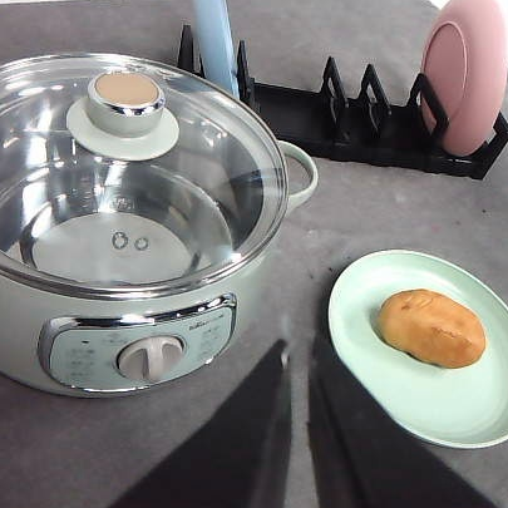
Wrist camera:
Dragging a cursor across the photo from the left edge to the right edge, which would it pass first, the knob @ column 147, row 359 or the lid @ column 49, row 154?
the lid
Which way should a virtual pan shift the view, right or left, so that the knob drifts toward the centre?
left
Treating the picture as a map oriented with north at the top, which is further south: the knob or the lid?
the knob
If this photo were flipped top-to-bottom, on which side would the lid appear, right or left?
left
